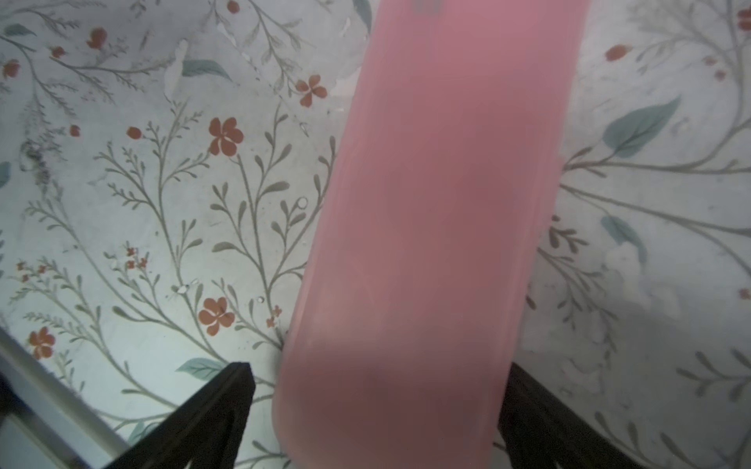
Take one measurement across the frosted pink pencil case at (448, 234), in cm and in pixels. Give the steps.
Physical size ≈ 8.9 cm
Edges: (323, 203), (533, 256)
Size in the image = √((533 - 323)² + (256 - 203)²) = 217 px
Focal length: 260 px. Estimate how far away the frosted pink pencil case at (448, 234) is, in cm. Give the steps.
Distance from the camera = focal length × physical size / size in the image = 260 × 8.9 / 217 = 10.7 cm
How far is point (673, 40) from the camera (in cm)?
10.7
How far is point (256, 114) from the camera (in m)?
0.13
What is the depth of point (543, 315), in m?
0.10
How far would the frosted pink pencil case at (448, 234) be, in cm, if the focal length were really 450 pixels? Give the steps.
Distance from the camera = focal length × physical size / size in the image = 450 × 8.9 / 217 = 18.5 cm
